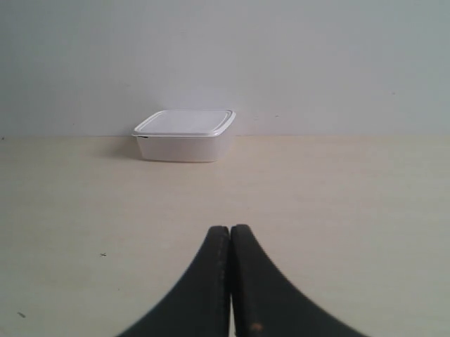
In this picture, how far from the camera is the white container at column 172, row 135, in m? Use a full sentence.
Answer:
The camera is separated from the white container at column 172, row 135 by 0.640 metres.
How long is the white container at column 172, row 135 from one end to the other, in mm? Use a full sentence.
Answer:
The longest side of the white container at column 172, row 135 is approximately 194 millimetres.
